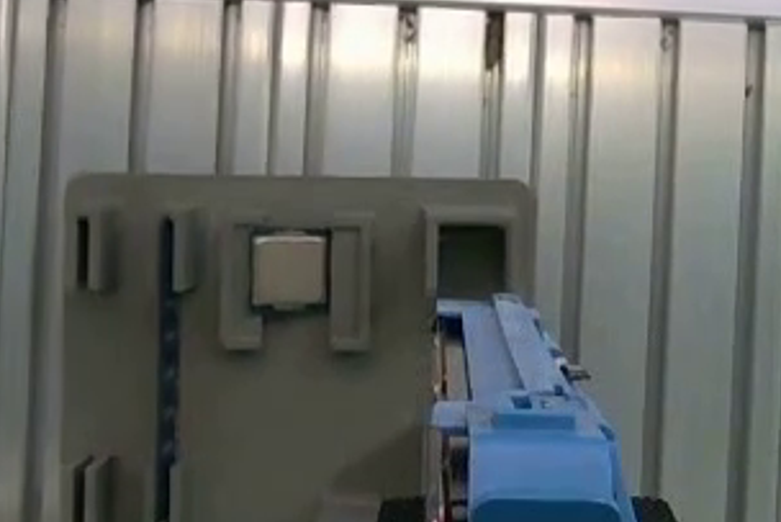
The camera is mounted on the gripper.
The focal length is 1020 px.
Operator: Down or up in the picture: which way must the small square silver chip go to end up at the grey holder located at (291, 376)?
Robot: down
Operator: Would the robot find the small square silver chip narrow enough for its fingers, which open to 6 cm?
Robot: yes
